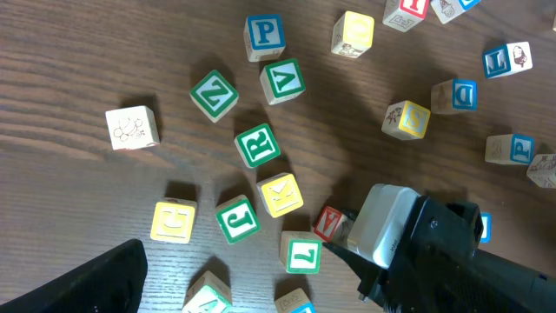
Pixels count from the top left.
What's nearer the fingertips, the green-lettered block located at (236, 217) or the dog cube located at (130, 121)? Tell me briefly.

I'd say the green-lettered block.

Is the green-framed cube located at (215, 96) right of the gripper or left of it? Tell me briefly.

Left, judging by the image.

Give the horizontal offset in the image from the fingertips to the blue-framed wooden cube located at (263, 31). Tell me briefly.

My estimate is 1.4 centimetres left.

Distance from the jaw tips to the green-framed cube located at (215, 96) along the approach axis? Tell me briefly.

Roughly 16.0 centimetres.

Looking down the gripper's axis, how far ahead of the tips is the blue-framed wooden cube located at (263, 31)? Tell me briefly.

The blue-framed wooden cube located at (263, 31) is 19.5 centimetres ahead.

